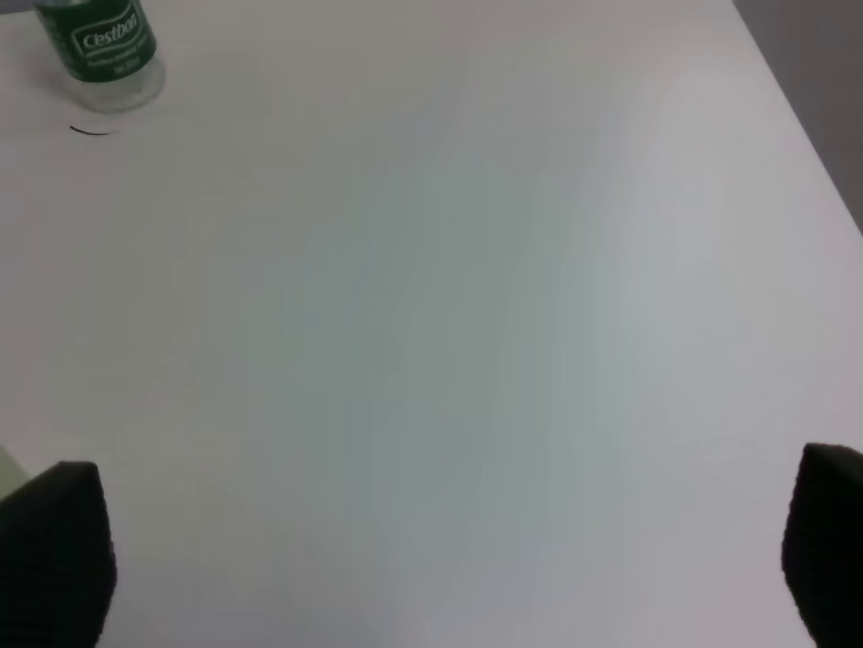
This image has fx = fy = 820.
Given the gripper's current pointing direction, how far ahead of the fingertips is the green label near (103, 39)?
15.1 inches
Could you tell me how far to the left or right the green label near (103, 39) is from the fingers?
6.7 inches left
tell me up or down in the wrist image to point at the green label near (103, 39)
up
